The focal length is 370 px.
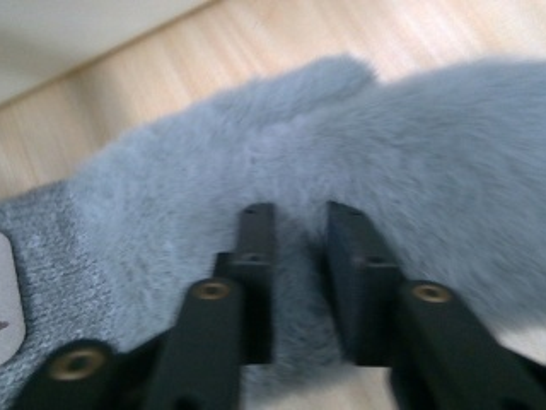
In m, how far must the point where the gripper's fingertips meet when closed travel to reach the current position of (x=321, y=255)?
0.012

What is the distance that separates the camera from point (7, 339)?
12.3cm

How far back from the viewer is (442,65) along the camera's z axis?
171 mm

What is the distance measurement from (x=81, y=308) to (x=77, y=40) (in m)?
0.114

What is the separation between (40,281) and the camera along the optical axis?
13.1cm

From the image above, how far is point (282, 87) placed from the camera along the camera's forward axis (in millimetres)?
157

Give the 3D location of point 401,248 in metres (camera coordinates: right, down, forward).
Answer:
(0.037, 0.013, 0.108)

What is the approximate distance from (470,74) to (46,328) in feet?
0.574

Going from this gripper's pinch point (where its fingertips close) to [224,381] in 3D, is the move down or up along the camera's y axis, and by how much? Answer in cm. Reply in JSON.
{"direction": "down", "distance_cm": 1.7}

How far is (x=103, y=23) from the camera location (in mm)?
157

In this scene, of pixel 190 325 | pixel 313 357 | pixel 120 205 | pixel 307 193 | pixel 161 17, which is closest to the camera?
pixel 190 325

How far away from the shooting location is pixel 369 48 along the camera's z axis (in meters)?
0.175

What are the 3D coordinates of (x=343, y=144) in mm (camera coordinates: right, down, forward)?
(24, -21, 128)

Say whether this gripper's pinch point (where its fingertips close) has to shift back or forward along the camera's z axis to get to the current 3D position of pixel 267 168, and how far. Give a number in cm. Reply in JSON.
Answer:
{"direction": "forward", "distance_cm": 2.0}

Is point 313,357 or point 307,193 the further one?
point 307,193

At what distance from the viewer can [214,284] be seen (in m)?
0.072

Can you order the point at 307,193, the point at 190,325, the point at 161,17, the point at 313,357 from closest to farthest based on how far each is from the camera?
the point at 190,325 < the point at 313,357 < the point at 307,193 < the point at 161,17

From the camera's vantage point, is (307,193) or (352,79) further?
(352,79)

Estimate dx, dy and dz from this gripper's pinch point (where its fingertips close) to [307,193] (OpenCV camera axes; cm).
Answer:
(0.6, -1.0, 0.8)

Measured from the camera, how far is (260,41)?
0.180 metres

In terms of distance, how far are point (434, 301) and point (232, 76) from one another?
0.469 feet

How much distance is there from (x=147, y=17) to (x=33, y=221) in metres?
0.102

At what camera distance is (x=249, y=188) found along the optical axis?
128 mm

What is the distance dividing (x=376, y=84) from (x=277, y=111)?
43 mm

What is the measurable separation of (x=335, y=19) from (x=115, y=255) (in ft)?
0.483

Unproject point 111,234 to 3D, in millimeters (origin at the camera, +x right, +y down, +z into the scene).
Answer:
(-62, 11, 141)
